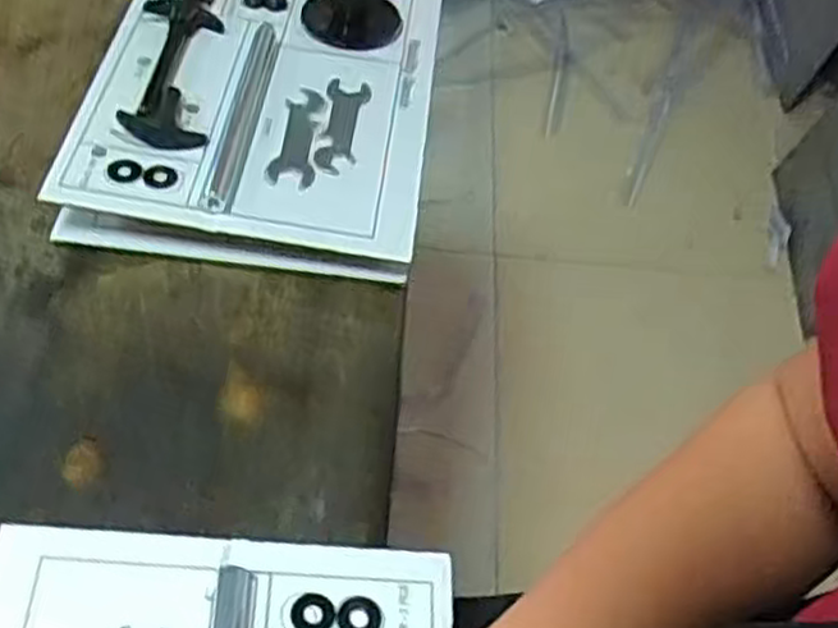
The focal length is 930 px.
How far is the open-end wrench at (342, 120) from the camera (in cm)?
60.8
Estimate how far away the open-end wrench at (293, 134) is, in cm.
59.9
